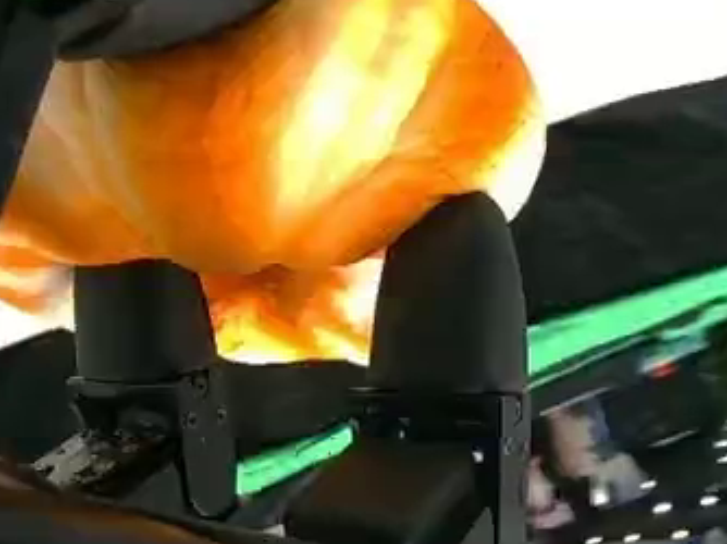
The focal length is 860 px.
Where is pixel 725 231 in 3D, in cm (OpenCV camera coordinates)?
(39.3, -4.4, 91.8)

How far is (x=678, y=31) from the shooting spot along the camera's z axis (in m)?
0.49

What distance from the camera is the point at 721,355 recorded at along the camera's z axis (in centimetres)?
401.5

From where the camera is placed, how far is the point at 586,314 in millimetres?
875

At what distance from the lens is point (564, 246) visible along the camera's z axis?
0.87 meters

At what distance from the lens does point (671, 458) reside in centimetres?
397.2

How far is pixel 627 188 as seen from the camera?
899mm

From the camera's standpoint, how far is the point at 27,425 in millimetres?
726

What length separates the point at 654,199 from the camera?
904 millimetres

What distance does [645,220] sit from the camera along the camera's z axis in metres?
0.90
